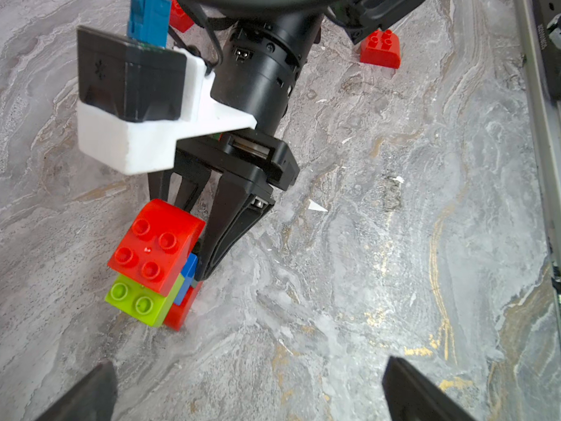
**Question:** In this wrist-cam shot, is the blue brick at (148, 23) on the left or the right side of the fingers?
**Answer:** Left.

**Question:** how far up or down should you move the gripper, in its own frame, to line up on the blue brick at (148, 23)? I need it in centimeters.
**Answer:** 10.1 centimeters up.

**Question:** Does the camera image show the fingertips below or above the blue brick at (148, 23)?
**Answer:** Below.

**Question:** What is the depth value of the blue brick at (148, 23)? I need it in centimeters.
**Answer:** About 10.9 centimeters.

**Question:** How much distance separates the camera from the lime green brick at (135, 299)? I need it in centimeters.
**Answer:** About 15.0 centimeters.

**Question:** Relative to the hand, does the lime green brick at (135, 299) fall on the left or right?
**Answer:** Left.

